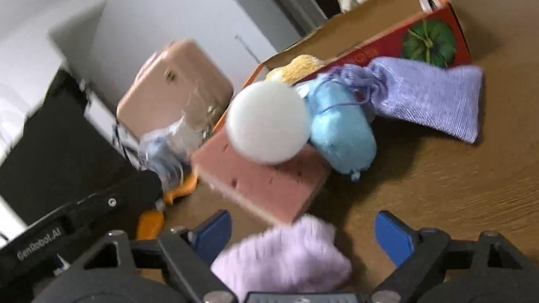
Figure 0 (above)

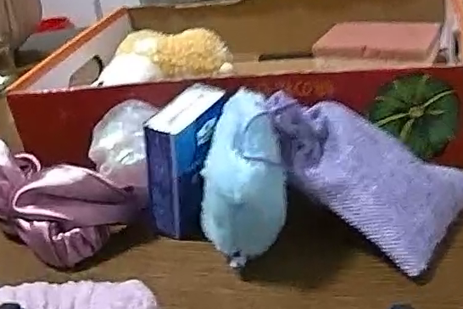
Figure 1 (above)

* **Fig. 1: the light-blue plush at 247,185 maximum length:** 91mm.
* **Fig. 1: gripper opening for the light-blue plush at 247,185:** 40mm.
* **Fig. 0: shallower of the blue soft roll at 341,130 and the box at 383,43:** The blue soft roll.
